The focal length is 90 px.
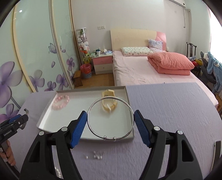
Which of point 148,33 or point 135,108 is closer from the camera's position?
point 135,108

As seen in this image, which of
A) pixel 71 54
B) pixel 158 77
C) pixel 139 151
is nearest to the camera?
pixel 139 151

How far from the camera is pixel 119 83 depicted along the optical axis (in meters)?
0.958

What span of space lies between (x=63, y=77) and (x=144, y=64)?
140.5cm

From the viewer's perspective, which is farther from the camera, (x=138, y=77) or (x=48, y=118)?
(x=138, y=77)

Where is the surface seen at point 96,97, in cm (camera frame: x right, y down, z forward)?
(-5.8, 2.9, 34.1)

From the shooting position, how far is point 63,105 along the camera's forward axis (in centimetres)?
31.2

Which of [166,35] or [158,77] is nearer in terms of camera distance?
[158,77]

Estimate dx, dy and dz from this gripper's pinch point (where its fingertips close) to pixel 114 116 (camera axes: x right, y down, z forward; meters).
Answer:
(0.012, 0.049, 0.134)

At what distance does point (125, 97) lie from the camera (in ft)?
1.034

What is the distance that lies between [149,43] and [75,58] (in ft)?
6.022

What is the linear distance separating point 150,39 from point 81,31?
1667 mm

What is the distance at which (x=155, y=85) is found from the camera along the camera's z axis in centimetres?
37.2

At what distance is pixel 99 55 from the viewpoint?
1775 mm

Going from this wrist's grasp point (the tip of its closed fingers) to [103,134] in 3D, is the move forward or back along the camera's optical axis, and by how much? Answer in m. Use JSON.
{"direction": "forward", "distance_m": 0.089}

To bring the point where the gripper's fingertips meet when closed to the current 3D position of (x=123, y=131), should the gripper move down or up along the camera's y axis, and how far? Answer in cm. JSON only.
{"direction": "down", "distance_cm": 8.1}

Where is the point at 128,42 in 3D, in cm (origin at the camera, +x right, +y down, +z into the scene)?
(41.1, -115.2, 179.7)

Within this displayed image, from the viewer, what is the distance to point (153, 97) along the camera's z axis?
312mm

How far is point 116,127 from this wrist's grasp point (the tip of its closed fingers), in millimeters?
128

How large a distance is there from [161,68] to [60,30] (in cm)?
180.9

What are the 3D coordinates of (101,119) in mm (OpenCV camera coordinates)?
(-30, 93, 260)

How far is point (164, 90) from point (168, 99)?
0.061 m

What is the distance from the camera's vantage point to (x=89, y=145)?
194mm

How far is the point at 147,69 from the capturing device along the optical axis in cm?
112.8

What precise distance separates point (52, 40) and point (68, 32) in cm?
65.1

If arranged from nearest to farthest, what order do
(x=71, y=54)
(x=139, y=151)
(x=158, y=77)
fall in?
(x=139, y=151)
(x=158, y=77)
(x=71, y=54)

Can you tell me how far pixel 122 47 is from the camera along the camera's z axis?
186.9cm
